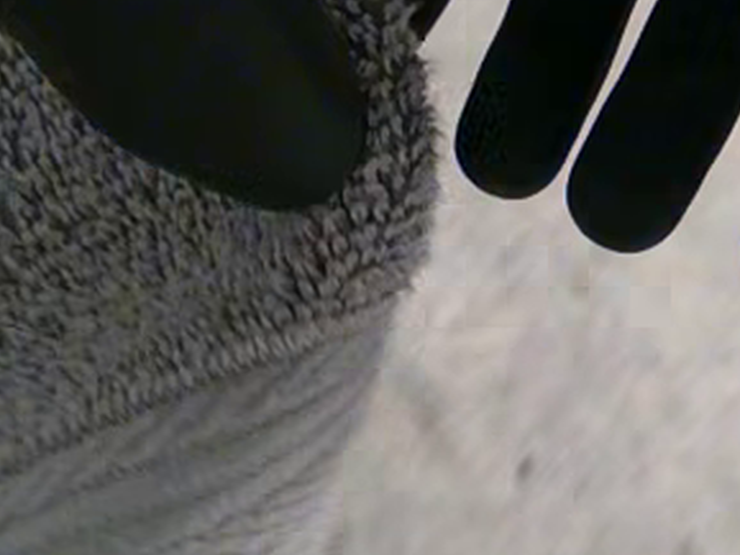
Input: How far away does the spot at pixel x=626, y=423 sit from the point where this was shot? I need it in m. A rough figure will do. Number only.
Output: 0.57
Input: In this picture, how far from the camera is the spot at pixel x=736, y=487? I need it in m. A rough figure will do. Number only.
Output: 0.57
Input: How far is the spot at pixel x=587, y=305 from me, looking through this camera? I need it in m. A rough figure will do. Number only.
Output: 0.59
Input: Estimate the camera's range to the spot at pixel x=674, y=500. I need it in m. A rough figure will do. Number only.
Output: 0.57
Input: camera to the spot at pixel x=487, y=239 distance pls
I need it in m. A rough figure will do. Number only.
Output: 0.59
